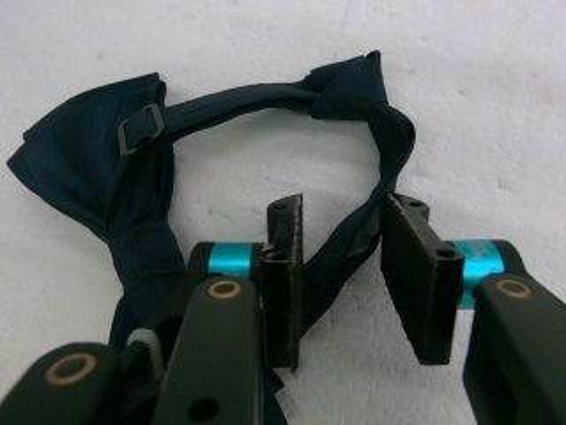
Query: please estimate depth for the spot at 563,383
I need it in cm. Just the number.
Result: 4.7
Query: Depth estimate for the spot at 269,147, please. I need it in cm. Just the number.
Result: 12.6
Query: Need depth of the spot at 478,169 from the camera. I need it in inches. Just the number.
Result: 4.5
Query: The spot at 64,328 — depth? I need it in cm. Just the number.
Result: 12.9
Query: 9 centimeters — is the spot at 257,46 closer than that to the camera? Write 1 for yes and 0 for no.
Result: 0
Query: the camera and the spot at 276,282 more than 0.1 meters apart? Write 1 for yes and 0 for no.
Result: 0
